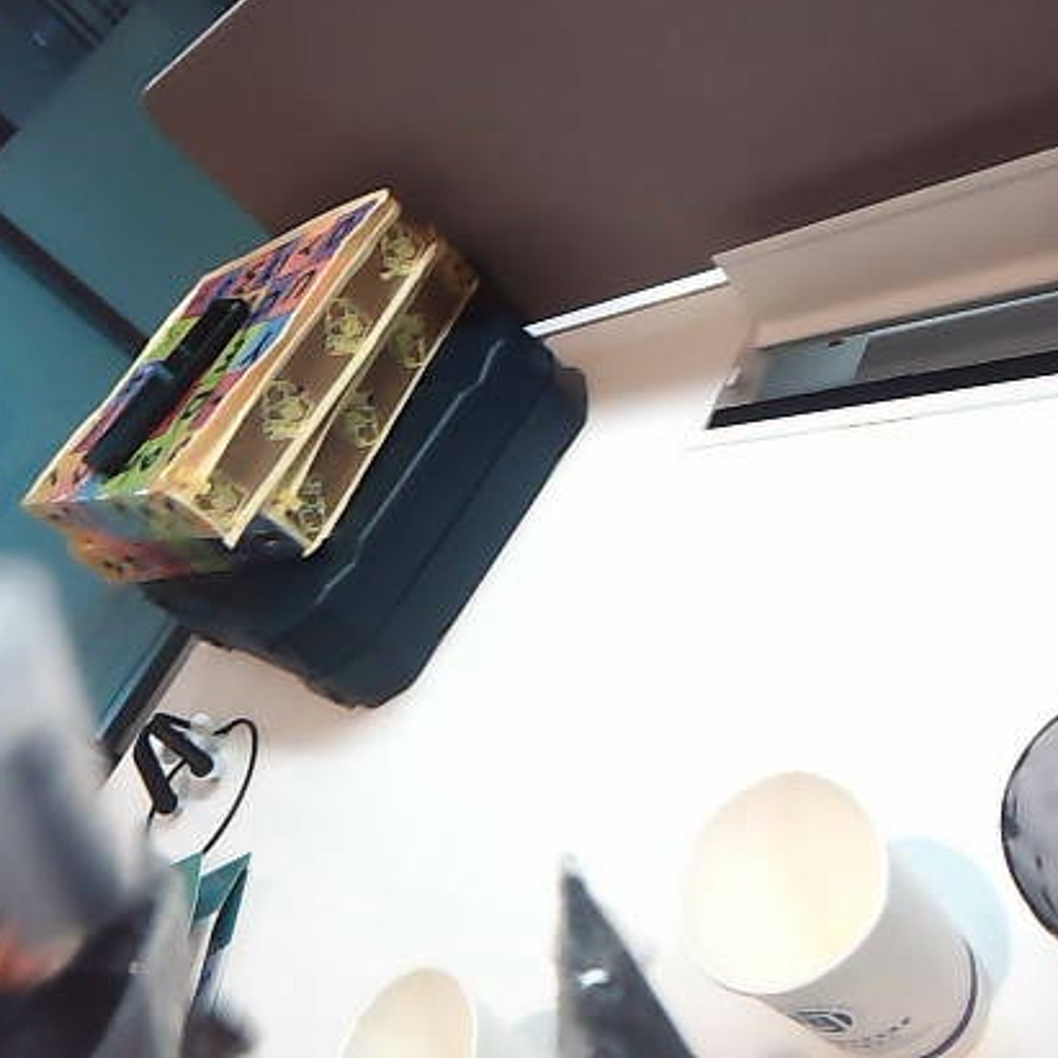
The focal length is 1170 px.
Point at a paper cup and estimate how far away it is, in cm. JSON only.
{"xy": [809, 922], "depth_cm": 39.5}
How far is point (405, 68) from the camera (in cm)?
75.8
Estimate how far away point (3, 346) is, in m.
2.906
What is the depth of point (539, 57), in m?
0.702
